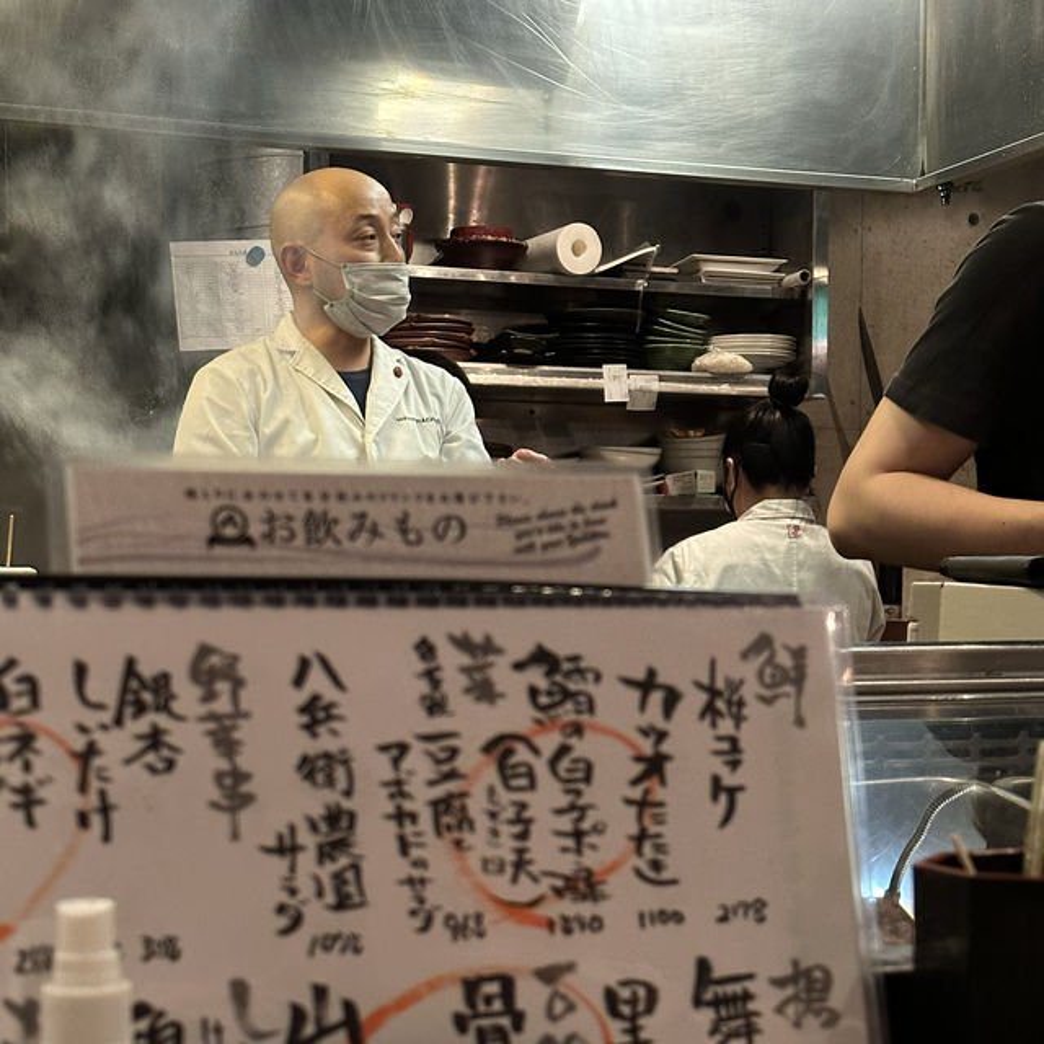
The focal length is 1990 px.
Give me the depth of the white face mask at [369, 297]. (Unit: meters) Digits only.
3.449
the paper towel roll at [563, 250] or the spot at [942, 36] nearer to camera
spot at [942, 36]
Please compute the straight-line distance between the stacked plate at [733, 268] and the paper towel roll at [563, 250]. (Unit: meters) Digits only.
0.436
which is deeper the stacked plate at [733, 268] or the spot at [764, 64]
stacked plate at [733, 268]
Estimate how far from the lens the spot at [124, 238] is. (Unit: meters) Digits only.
3.872
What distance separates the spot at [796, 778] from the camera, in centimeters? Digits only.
165.6
